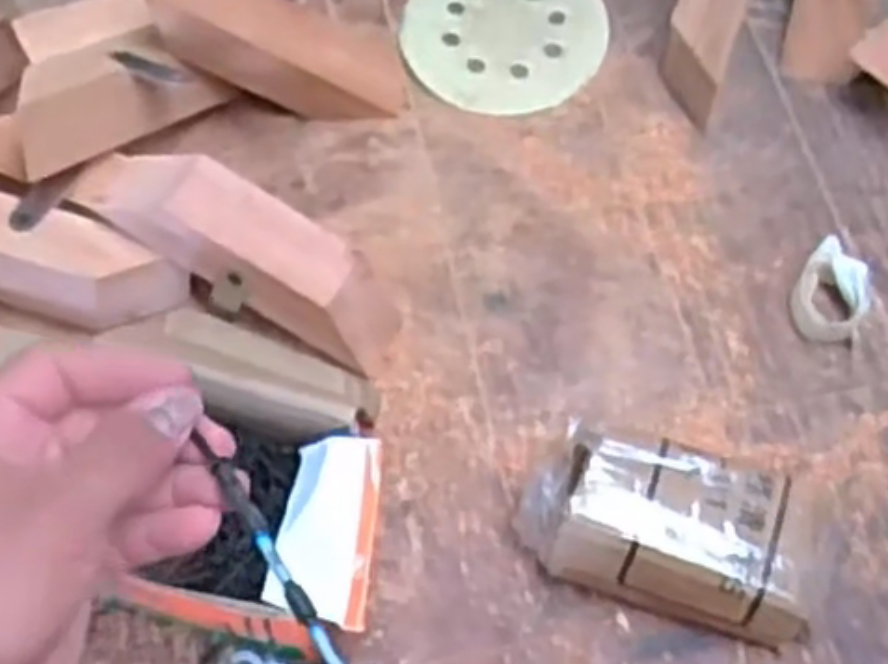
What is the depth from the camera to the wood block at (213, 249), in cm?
63.1
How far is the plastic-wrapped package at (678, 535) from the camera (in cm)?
58.2
